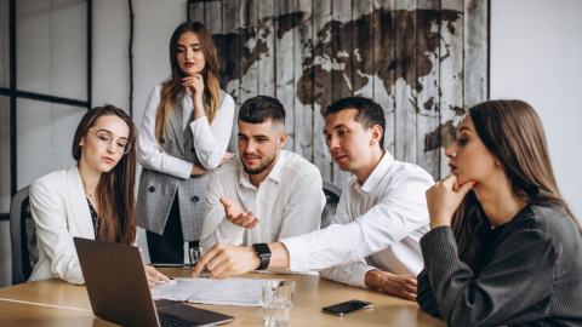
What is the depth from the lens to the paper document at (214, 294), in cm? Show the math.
Edges: (150, 287), (261, 293)
Actual size across the view ~ 32.3 cm
Apparent size = sqrt((261 - 150)**2 + (293 - 287)**2) = 111 px
Focal length ~ 520 px
Depth = focal length * actual size / apparent size = 520 * 32.3 / 111 = 151.3 cm
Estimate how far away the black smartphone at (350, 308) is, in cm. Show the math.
Edges: (325, 313), (368, 302)
Actual size across the view ~ 11.4 cm
Apparent size = sqrt((368 - 325)**2 + (313 - 302)**2) = 44 px
Depth = focal length * actual size / apparent size = 520 * 11.4 / 44 = 134.7 cm
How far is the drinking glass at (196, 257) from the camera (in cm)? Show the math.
Edges: (193, 247), (204, 277)
Actual size across the view ~ 11.5 cm
Apparent size = sqrt((204 - 193)**2 + (277 - 247)**2) = 32 px
Depth = focal length * actual size / apparent size = 520 * 11.5 / 32 = 186.9 cm
